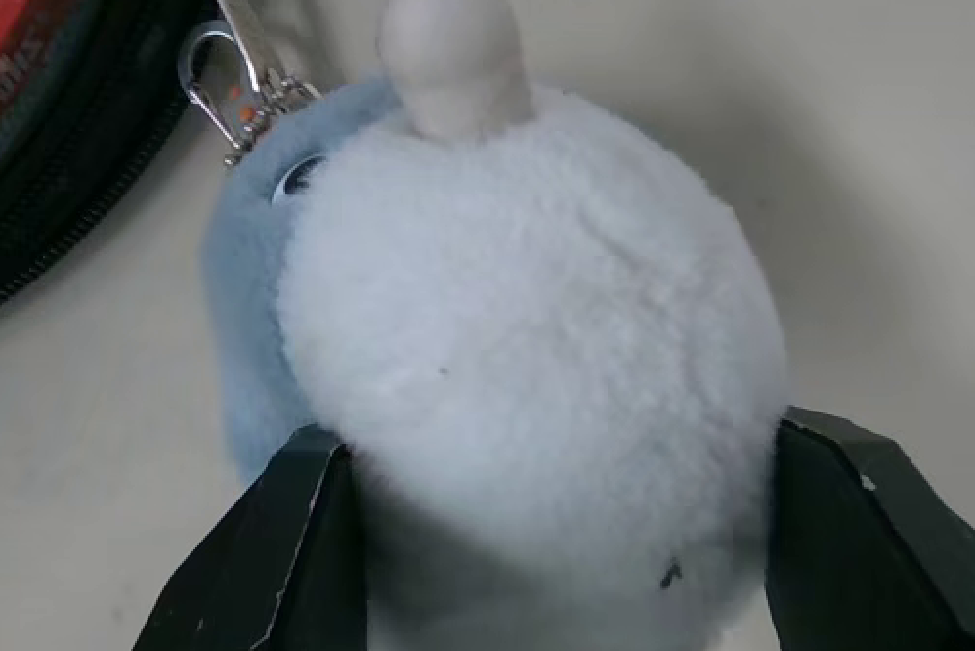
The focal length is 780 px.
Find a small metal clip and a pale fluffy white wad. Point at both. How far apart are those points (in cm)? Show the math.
Small metal clip: pixel (280, 94), depth ~ 13.4 cm
Pale fluffy white wad: pixel (532, 329), depth ~ 7.7 cm
Gap in the image plane ~ 5.8 cm
Depth gap = 13.4 - 7.7 = 5.7 cm
Distance = sqrt(gap in the image plane**2 + depth gap**2) = sqrt(5.8**2 + 5.7**2) = 8.1 cm
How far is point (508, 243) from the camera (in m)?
0.08
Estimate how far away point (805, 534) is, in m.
0.08
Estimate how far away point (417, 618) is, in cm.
8.4
